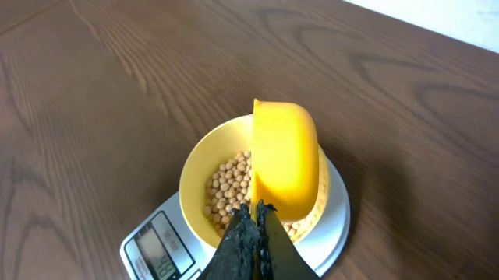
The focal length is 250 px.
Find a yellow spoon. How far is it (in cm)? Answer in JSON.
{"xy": [284, 146], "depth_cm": 11.2}
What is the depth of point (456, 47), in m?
0.328
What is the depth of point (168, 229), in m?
0.253
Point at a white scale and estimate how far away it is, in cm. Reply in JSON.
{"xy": [164, 253], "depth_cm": 24.4}
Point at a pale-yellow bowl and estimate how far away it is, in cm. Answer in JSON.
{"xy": [228, 140], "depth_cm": 23.7}
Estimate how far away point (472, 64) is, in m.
0.310
